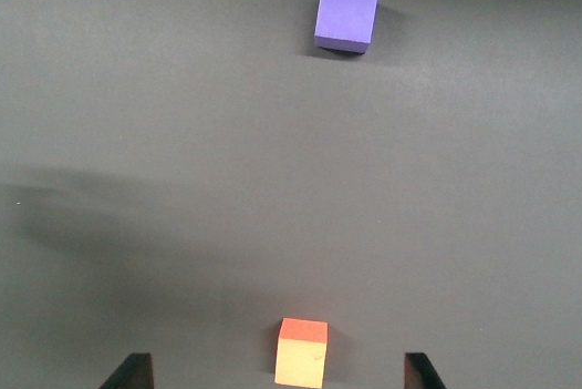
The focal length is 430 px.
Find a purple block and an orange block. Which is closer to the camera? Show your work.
Purple block: pixel (347, 3), depth ~ 45.3 cm
Orange block: pixel (301, 337), depth ~ 53.4 cm
Depths: 45.3 < 53.4
Answer: purple block
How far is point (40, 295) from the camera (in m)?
0.603
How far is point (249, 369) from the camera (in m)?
0.601
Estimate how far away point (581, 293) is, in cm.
54.9
